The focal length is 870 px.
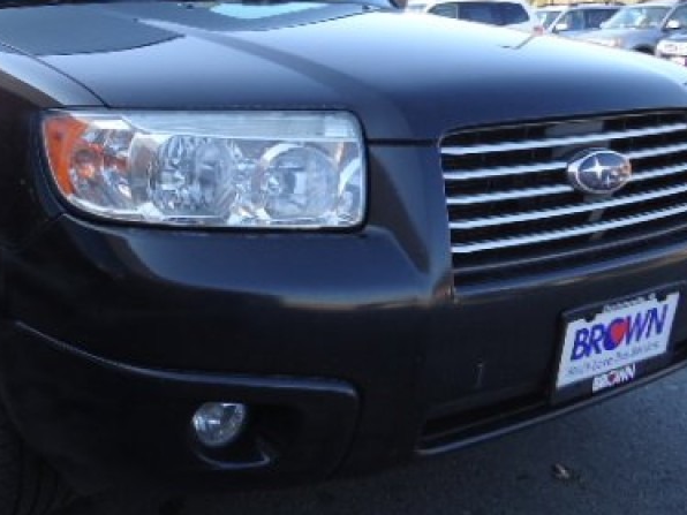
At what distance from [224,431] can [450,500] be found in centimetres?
93

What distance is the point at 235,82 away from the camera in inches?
64.9

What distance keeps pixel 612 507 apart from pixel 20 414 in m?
1.56

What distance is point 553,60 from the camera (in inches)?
79.7

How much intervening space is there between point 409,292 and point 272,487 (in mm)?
476

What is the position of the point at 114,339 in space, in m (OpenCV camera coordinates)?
(-0.40, 0.14, 1.51)

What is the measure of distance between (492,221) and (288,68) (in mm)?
510

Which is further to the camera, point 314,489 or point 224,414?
point 314,489

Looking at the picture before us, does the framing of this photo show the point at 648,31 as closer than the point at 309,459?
No

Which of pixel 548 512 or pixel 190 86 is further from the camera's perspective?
pixel 548 512

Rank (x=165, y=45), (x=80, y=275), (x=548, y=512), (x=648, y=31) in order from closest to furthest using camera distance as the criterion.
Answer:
(x=80, y=275), (x=165, y=45), (x=548, y=512), (x=648, y=31)

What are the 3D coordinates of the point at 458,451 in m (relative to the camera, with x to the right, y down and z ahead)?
(0.23, 0.39, 1.80)

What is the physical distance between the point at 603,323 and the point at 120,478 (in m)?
1.04

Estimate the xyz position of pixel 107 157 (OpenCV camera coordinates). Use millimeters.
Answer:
(-431, -183, 1551)

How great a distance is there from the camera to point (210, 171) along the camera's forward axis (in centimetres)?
156

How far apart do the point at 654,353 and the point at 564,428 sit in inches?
32.4

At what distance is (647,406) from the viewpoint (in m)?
2.99

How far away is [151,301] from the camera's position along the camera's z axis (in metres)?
1.48

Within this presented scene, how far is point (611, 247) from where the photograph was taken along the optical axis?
1.92m

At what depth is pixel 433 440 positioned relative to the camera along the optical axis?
1.76 m

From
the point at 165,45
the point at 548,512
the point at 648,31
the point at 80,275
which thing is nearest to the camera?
the point at 80,275

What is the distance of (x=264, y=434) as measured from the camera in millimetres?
1674

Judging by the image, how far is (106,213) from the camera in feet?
5.03
